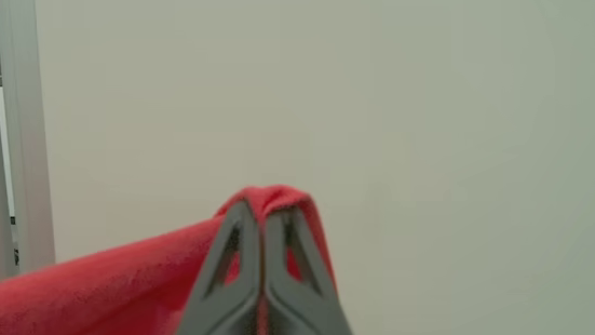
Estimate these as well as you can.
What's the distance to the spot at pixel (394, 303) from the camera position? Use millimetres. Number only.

431

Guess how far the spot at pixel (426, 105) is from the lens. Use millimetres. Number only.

416

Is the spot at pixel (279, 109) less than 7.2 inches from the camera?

No.

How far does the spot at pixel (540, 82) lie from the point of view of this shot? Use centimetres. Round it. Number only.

42

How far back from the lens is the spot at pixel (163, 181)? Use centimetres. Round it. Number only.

41

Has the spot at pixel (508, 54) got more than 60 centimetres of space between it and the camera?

No.

